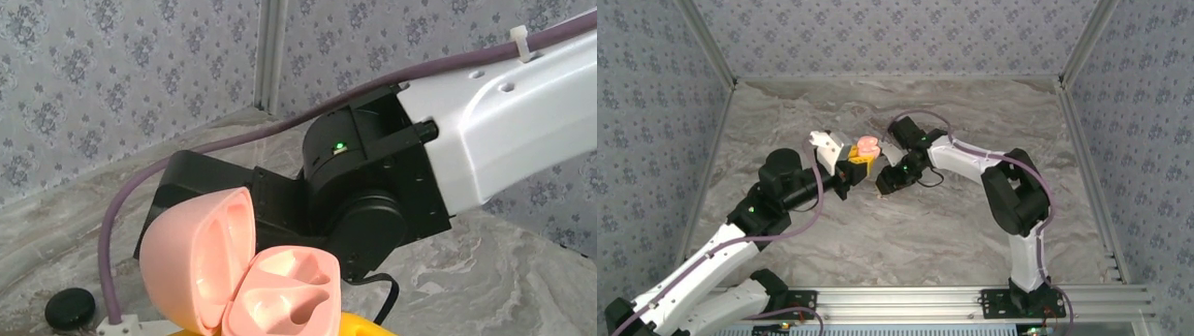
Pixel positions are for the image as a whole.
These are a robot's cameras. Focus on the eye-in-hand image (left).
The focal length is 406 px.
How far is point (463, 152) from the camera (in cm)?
18.5
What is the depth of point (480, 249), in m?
0.592
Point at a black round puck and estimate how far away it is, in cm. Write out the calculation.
Position in the image: (69, 309)
Edge pixels: (60, 290), (79, 328)
Span in the image = √((79 - 60)² + (328 - 290)²) = 42 px
Actual span ≈ 4.7 cm
Distance from the camera = focal length × actual span / span in the image = 406 × 4.7 / 42 = 45.4 cm
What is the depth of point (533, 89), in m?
0.177
